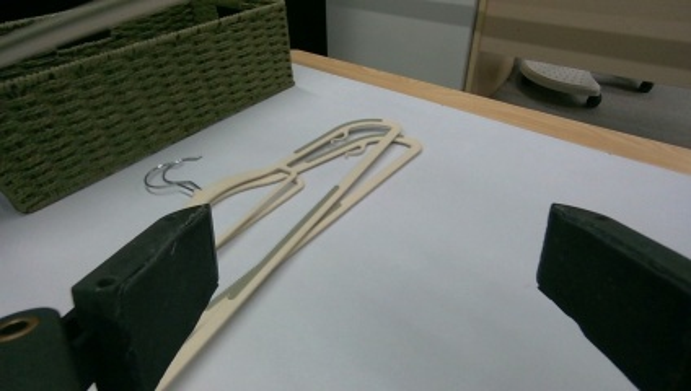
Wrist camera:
is point column 628, row 88 further away than 100 cm from cam -> Yes
is the basket at column 139, row 90 further away than 50 cm from cam -> No
is point column 175, row 30 further away than 100 cm from cam -> No
is point column 448, row 38 further away than 80 cm from cam -> Yes
is point column 647, row 87 further away than 300 cm from cam -> No
is point column 548, row 31 further away than 60 cm from cam -> Yes
how far is the basket at column 139, row 90 from point column 647, row 87 in real life -> 216.1 cm
Judging by depth only, is point column 302, row 210 nearer to the viewer than point column 579, row 352? -> No
